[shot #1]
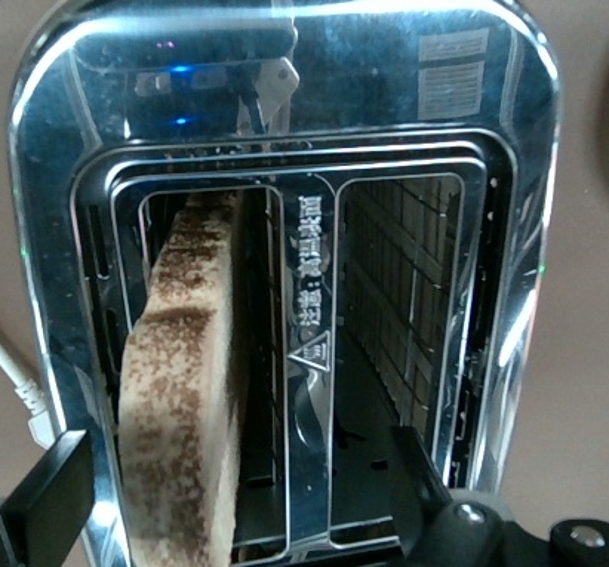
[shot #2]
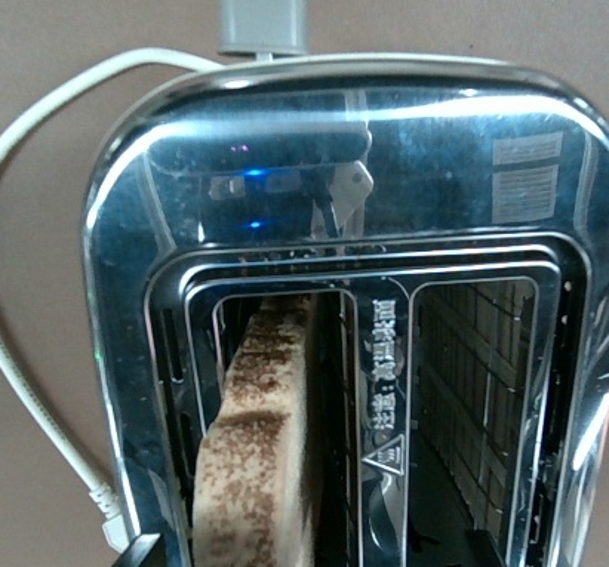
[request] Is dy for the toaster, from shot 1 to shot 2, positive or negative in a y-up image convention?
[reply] Negative
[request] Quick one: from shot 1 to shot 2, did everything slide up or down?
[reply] Down
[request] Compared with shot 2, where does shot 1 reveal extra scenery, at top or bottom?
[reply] Bottom
